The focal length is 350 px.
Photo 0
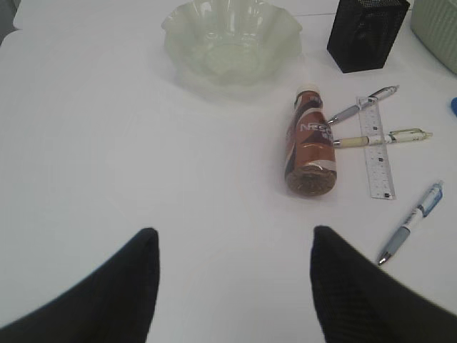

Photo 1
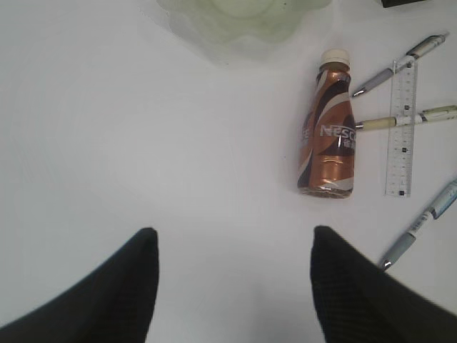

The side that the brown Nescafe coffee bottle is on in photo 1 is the right.
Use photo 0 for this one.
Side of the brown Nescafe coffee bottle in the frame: right.
